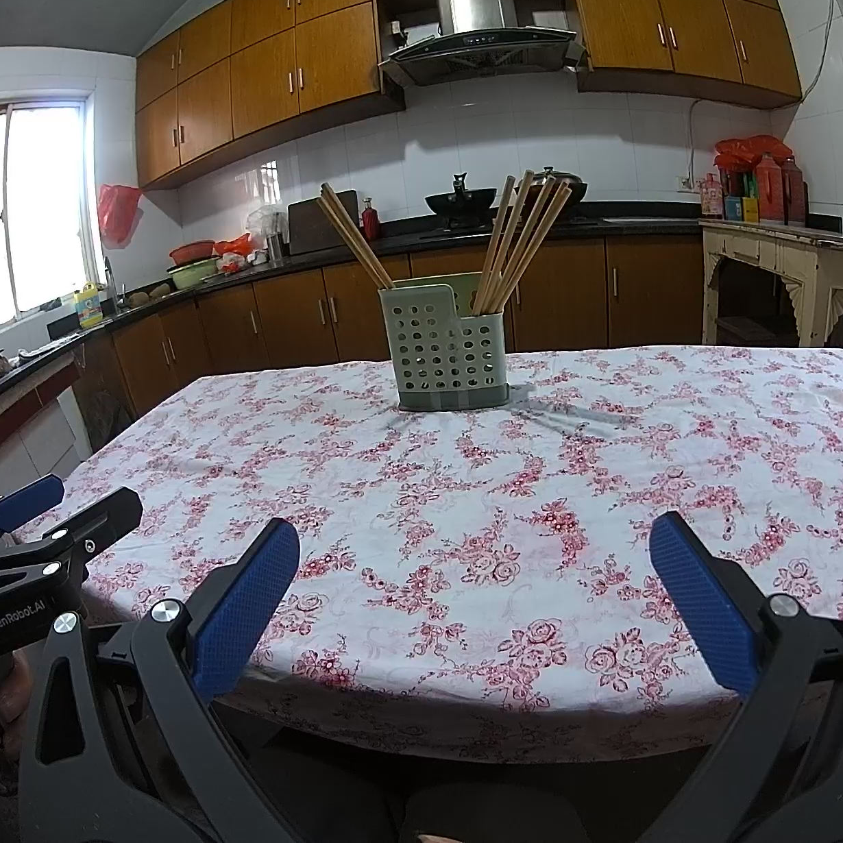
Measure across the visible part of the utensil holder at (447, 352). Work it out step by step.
Real size ≈ 12.7 cm
Edge pixels: (390, 350), (503, 336)
Size in pixels = √((503 - 390)² + (350 - 336)²) = 114 px
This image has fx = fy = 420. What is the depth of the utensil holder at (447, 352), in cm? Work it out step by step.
Depth = focal length × real size / size in pixels = 420 × 12.7 / 114 = 46.8 cm
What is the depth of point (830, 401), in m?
0.393
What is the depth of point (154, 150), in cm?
158.9
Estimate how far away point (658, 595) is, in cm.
22.0
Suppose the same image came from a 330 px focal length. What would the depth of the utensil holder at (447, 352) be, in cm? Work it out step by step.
Depth = focal length × real size / size in pixels = 330 × 12.7 / 114 = 36.8 cm
